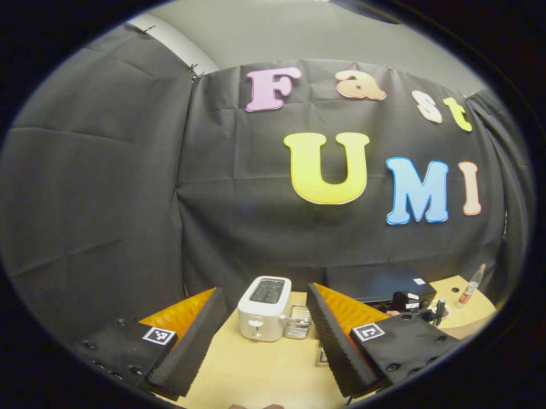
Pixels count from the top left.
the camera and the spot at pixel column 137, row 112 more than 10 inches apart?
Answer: Yes.
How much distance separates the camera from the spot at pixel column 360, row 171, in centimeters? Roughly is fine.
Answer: Approximately 66 centimeters.
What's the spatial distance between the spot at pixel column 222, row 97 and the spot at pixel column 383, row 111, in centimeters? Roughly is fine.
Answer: Approximately 81 centimeters.
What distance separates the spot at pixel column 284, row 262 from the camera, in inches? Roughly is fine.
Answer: Approximately 29 inches.
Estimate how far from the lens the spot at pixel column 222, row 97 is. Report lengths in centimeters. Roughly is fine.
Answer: Approximately 77 centimeters.
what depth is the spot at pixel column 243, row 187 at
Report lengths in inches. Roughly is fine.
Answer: Approximately 30 inches.
